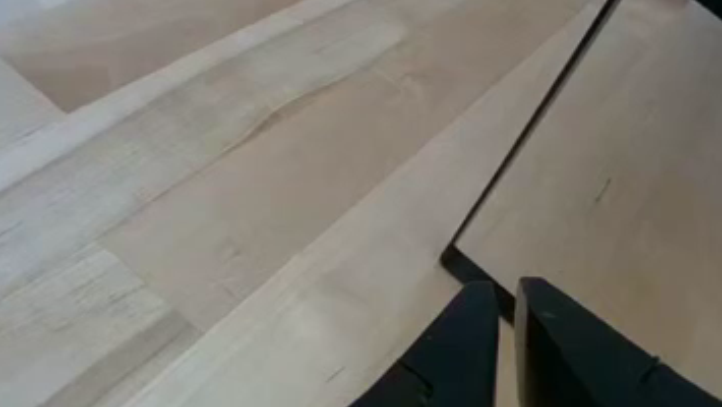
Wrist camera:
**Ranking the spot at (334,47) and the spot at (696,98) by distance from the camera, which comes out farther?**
spot at (696,98)

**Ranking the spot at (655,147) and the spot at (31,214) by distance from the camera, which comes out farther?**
spot at (655,147)

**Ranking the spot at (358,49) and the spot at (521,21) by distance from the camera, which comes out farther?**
spot at (521,21)

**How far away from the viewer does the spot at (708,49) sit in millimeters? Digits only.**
406

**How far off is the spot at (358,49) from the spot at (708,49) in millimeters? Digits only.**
248

